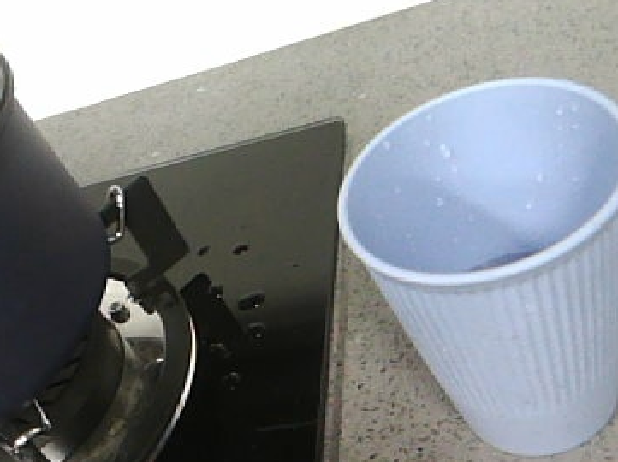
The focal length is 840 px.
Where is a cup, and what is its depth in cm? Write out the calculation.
Location: (485, 211)
Edge pixels: (470, 424), (497, 81)
Apparent size = sqrt((497 - 470)^2 + (424 - 81)^2) = 344 px
True size ≈ 11.2 cm
Depth = focal length * true size / apparent size = 840 * 11.2 / 344 = 27.3 cm
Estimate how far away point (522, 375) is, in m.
0.248
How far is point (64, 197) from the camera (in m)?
0.312
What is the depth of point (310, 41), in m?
0.531
